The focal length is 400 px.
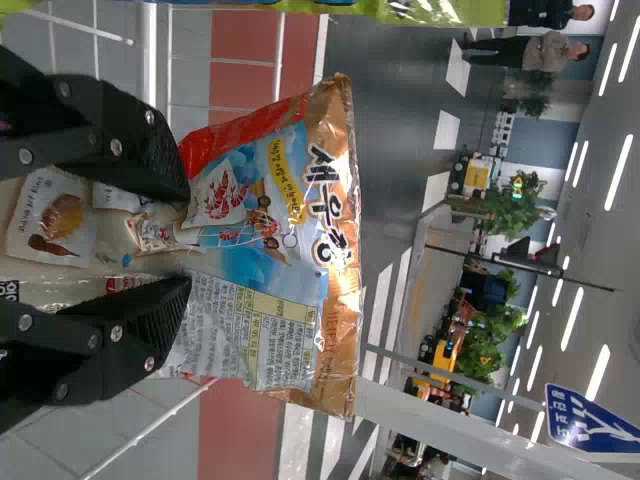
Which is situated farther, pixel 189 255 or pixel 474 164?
pixel 474 164

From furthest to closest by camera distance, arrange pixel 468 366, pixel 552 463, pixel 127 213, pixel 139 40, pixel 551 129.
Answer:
pixel 468 366 → pixel 551 129 → pixel 139 40 → pixel 552 463 → pixel 127 213

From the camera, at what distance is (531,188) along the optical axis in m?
7.044

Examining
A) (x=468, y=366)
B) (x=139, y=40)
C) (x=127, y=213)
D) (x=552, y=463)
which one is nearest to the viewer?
(x=127, y=213)

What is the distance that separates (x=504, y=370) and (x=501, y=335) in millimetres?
747

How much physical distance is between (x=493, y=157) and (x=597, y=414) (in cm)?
605.0

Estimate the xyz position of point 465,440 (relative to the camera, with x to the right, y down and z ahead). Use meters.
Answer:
(0.071, 0.103, 0.197)

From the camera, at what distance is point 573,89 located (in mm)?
6396

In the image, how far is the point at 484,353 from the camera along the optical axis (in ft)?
26.011

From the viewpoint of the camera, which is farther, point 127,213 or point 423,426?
point 423,426

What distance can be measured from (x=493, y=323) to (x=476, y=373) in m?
1.203

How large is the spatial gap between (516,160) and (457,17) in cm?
778.6

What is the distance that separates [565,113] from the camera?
21.445ft

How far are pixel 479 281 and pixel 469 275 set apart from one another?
9.54 inches

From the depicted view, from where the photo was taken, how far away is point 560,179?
6805 mm

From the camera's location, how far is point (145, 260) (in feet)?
0.524

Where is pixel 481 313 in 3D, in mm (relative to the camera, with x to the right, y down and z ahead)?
(3453, 1672, 8643)

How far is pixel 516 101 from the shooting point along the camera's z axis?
684.6 cm

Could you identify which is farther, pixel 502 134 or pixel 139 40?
pixel 502 134

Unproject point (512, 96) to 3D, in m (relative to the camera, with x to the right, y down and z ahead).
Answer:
(3.289, -2.478, 6.845)

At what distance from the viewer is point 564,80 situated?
6.420 meters

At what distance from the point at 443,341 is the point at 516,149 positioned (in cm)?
385.1

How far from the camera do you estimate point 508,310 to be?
834.2cm
